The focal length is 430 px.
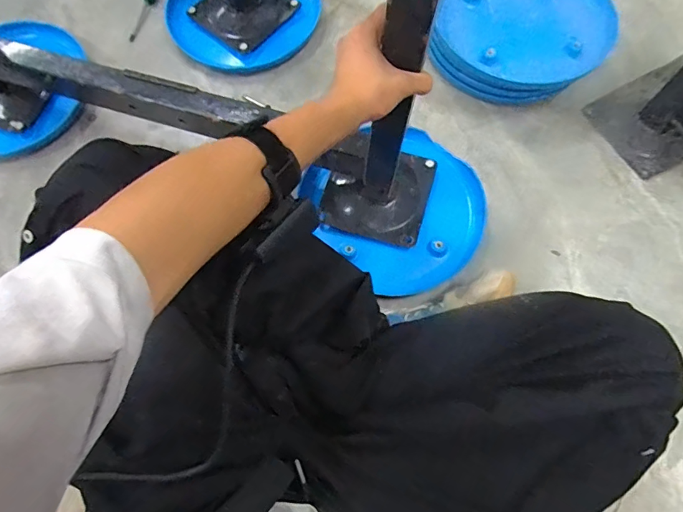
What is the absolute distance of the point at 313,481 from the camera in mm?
394

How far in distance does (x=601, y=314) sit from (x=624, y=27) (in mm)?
735

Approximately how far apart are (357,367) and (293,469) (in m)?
0.118

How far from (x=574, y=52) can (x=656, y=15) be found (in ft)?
0.844

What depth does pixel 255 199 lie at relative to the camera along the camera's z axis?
0.298 metres

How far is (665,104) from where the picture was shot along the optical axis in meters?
0.690

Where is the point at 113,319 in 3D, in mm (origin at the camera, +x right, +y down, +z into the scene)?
(-109, 30, 200)

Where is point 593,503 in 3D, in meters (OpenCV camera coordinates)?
(0.204, 0.203, 0.361)

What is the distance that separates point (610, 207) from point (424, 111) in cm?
34.1

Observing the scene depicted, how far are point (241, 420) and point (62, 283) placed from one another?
0.790 ft

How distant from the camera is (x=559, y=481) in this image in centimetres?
35.0

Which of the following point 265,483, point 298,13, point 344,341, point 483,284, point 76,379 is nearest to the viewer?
point 76,379

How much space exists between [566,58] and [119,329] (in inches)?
31.65

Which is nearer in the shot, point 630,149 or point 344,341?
point 344,341

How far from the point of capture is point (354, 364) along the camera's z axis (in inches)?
17.93

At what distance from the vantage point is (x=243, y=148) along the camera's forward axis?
0.955ft

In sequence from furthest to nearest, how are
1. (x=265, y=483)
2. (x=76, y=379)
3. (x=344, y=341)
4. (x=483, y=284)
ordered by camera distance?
(x=483, y=284) > (x=344, y=341) > (x=265, y=483) > (x=76, y=379)

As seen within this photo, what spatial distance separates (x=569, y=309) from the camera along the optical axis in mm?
404

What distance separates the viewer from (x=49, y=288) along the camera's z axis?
7.82 inches

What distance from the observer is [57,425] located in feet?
0.606

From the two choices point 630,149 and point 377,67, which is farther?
point 630,149

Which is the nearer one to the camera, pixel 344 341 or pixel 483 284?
pixel 344 341

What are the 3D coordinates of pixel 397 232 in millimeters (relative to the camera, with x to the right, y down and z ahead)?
(85, -35, 681)
